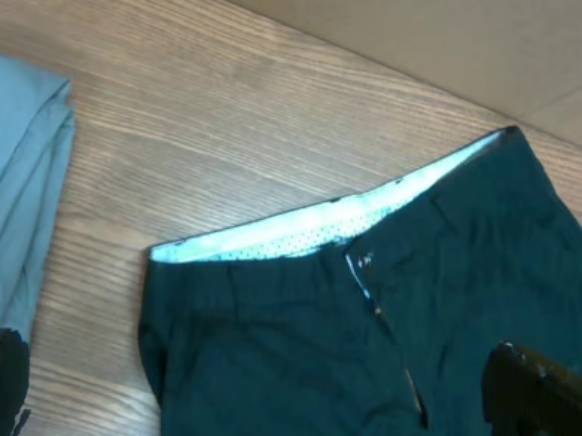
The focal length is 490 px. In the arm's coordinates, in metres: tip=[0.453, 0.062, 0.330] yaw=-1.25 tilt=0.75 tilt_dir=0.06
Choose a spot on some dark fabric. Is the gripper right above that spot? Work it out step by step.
Dark fabric: at (276, 360)
Where the gripper would land: (166, 325)
Offset right in the picture ≈ 0.092 m
Offset up in the picture ≈ -0.028 m
Picture right, in the arm's axes = (cos(yaw), sin(yaw)) = (cos(-1.25), sin(-1.25)) = (0.315, -0.949)
Picture up, in the arm's axes = (-sin(yaw), cos(yaw)) = (0.949, 0.315)
Move = offset right * picture right + offset up * picture up = 0.092 * (0.315, -0.949) + (-0.028) * (0.949, 0.315) = (0.002, -0.096) m
New position = tip + move = (0.453, 0.062) + (0.002, -0.096) = (0.455, -0.034) m
Distance to move = sqrt(0.002^2 + (-0.096)^2) = 0.096 m
Lined up (within 0.02 m)? 0.096 >= 0.02, so no
